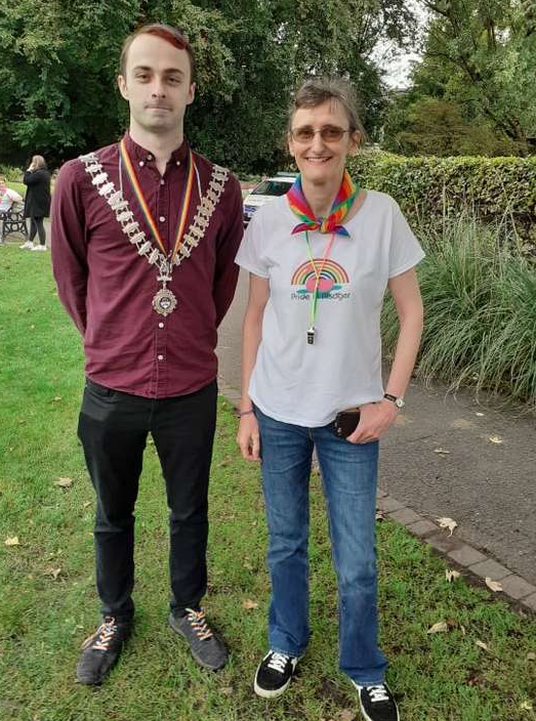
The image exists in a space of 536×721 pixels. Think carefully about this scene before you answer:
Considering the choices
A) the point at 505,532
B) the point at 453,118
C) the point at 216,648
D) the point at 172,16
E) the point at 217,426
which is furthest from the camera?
the point at 453,118

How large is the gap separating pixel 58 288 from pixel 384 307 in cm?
444

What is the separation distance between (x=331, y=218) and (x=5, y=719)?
7.18 feet

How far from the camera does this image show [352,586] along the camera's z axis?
2.21 meters

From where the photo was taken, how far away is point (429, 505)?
12.8 feet

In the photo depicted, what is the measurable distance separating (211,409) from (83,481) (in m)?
2.07

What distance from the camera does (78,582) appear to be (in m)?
3.15

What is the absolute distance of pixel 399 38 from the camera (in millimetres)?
23984

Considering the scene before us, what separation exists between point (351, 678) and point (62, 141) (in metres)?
27.6

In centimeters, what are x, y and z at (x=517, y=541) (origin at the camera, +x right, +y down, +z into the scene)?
(138, 100, 351)

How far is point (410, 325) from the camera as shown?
7.02ft

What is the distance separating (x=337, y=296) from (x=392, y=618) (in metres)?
1.68

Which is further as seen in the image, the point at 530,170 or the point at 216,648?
the point at 530,170

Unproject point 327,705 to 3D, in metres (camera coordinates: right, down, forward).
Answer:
(0.23, 1.32, 2.44)

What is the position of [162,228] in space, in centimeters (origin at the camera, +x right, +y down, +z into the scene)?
(-37, -46, 222)

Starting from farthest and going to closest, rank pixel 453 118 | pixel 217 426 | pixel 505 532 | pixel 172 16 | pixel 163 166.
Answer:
pixel 453 118 → pixel 172 16 → pixel 217 426 → pixel 505 532 → pixel 163 166

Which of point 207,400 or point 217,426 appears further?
point 217,426

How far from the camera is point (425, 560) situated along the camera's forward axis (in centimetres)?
331

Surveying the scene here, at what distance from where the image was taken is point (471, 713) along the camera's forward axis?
239 centimetres

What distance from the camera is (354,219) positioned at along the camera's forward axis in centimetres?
205

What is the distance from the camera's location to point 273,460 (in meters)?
2.25

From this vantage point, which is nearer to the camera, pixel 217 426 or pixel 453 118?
pixel 217 426

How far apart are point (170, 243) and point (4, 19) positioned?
65.7ft
